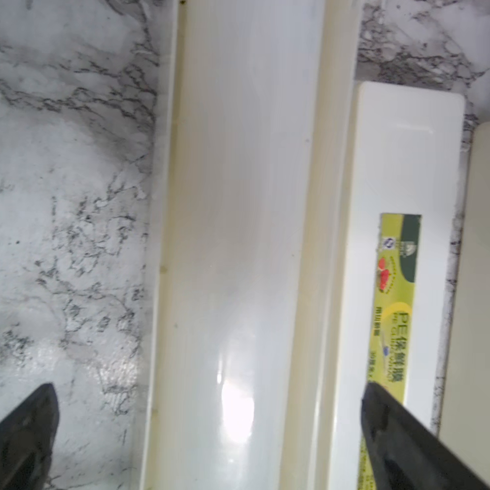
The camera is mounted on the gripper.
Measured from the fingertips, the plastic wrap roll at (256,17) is 0.120 metres away.
